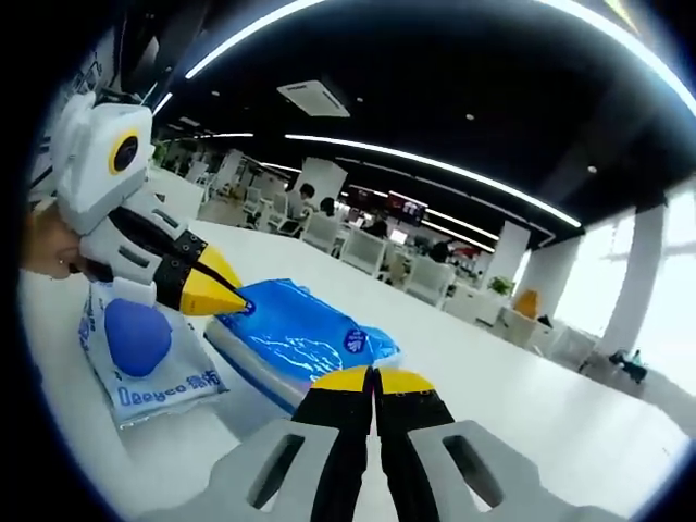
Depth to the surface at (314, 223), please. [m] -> 3.10m
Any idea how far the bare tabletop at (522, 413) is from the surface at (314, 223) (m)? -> 3.12m
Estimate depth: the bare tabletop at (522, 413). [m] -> 0.26m
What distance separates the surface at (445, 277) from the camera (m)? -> 2.72m
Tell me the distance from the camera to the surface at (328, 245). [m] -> 3.08m
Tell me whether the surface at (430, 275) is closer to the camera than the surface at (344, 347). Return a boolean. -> false
